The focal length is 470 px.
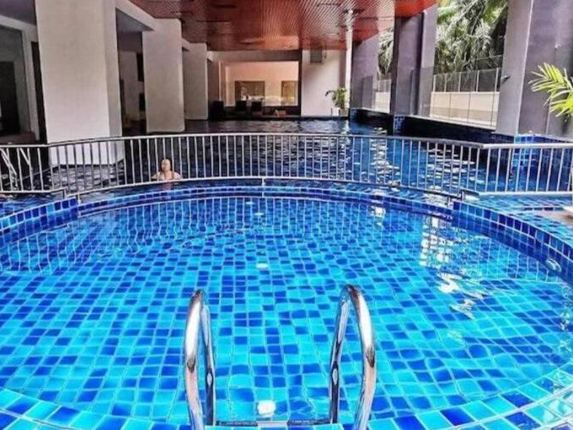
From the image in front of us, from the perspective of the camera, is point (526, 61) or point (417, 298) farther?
point (526, 61)

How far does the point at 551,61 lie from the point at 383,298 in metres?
6.25

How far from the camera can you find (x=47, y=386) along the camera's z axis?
2246mm

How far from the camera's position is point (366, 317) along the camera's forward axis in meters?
1.37

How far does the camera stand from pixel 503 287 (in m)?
3.52

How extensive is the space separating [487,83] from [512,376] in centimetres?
943

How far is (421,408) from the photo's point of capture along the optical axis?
7.17 feet

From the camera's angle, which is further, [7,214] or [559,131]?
[559,131]

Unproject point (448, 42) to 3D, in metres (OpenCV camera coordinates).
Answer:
(7.93, -8.50, 23.42)

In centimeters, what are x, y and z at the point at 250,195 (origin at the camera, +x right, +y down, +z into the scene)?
(-46, -25, 587)

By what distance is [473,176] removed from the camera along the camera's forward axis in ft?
23.7

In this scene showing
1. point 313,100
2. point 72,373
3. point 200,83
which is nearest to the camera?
point 72,373

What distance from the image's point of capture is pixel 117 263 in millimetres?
3787

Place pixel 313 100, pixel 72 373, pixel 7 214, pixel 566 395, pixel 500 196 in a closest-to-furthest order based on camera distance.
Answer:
pixel 566 395, pixel 72 373, pixel 7 214, pixel 500 196, pixel 313 100

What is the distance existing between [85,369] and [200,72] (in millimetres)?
18937

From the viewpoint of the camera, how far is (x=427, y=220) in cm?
505

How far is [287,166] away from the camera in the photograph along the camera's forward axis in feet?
25.6

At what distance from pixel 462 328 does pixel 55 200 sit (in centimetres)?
408

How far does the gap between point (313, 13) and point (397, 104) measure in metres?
3.68

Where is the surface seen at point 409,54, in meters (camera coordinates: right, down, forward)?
(3.58, -4.74, 13.93)

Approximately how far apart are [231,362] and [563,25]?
7721 millimetres

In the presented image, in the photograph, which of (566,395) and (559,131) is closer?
(566,395)

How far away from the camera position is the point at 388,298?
3280 mm
